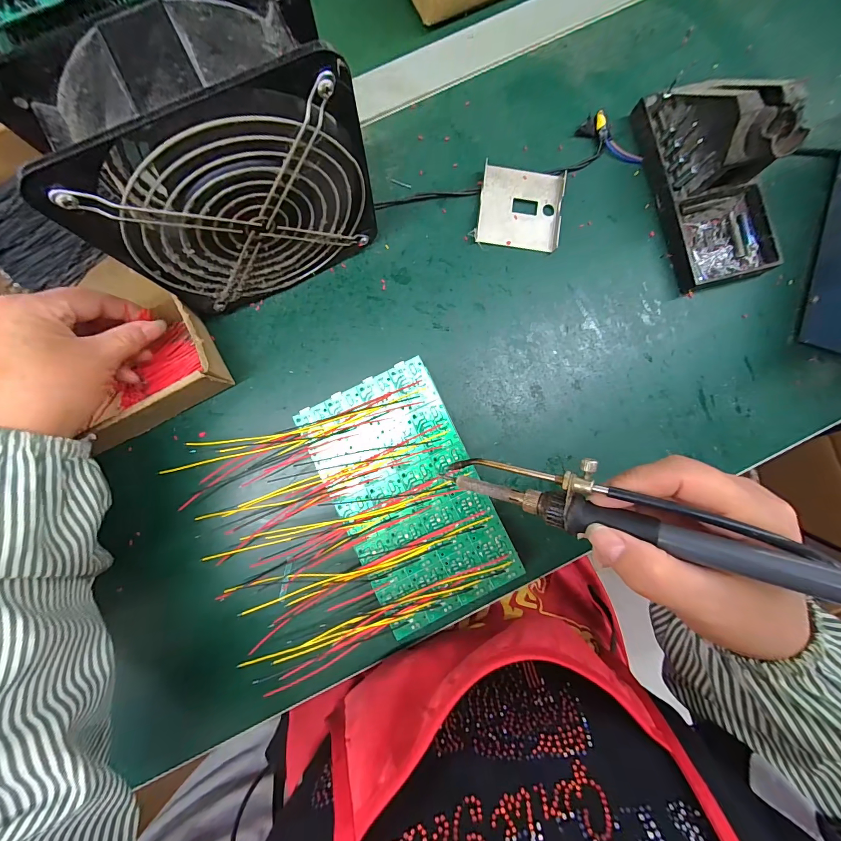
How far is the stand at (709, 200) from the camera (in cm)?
26.5
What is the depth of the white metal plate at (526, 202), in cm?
29.9
